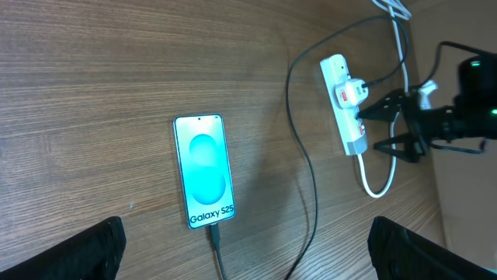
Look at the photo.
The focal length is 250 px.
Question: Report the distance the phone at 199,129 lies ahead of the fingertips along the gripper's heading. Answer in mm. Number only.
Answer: 236

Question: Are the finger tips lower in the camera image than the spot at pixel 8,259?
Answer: No

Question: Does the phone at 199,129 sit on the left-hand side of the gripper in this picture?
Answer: Yes

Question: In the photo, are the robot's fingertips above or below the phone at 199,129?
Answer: Below

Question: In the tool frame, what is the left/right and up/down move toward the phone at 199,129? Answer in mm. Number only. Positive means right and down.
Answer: (-66, 62)

